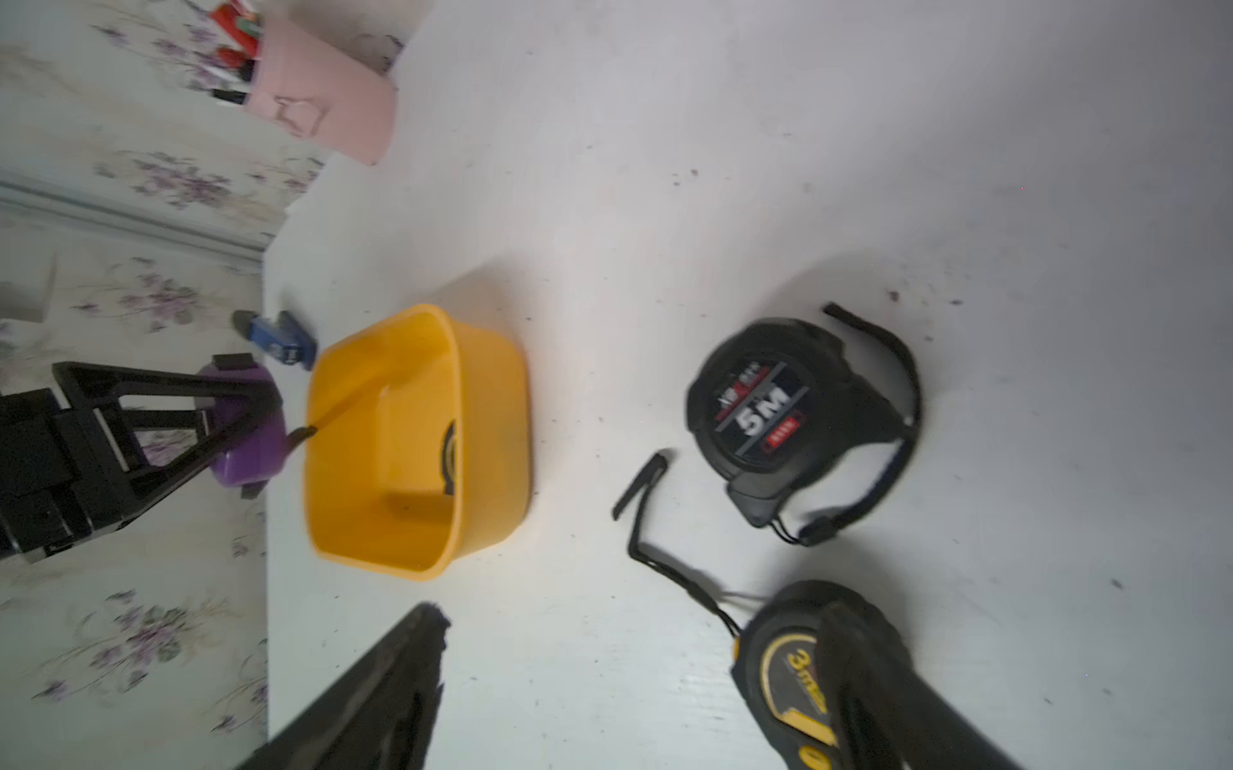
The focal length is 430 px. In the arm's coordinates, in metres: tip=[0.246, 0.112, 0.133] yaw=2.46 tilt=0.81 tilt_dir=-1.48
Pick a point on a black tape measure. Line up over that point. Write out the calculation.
Black tape measure: at (781, 407)
Spot straight below the gripper: (781, 527)
Gap right in the image ≈ 0.009 m
Gap up in the image ≈ 0.048 m
Image right, in the arm's axes = (cos(yaw), sin(yaw)) = (cos(2.46), sin(2.46)) = (-0.777, 0.630)
Image up, in the arm's axes = (-sin(yaw), cos(yaw)) = (-0.630, -0.777)
Move = gap right × image right + gap up × image up = 0.009 × (-0.777, 0.630) + 0.048 × (-0.630, -0.777) = (-0.037, -0.032) m
New position = tip + move = (0.246, 0.112) + (-0.037, -0.032) = (0.209, 0.080) m
Distance to move = √((-0.037)² + (-0.032)²) = 0.049 m
Lined up before the move (within 0.02 m)? 0.049 ≥ 0.02, so no
